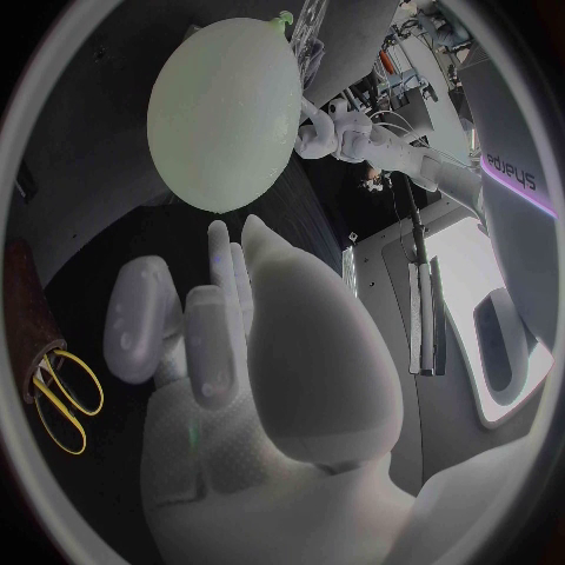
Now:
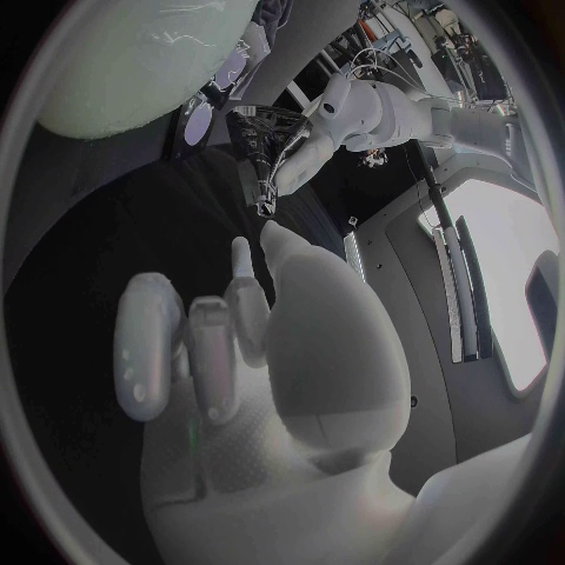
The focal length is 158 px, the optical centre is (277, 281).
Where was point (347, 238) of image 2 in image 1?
[346, 252]
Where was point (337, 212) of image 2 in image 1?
[339, 226]
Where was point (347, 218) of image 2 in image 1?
[348, 233]
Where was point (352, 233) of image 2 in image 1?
[351, 248]
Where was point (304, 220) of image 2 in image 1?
[306, 230]
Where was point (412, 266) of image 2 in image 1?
[402, 289]
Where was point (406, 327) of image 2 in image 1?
[389, 344]
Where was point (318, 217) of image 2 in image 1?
[319, 228]
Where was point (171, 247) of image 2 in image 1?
[191, 240]
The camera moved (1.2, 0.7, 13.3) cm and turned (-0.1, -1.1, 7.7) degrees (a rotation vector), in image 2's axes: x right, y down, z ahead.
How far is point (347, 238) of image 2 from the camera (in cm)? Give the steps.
Same point in image 1: (346, 252)
Lens distortion: too large to triangulate
Depth ≈ 277.5 cm
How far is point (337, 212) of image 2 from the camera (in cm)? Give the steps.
Same point in image 1: (339, 226)
Lens distortion: too large to triangulate
Depth ≈ 269.4 cm
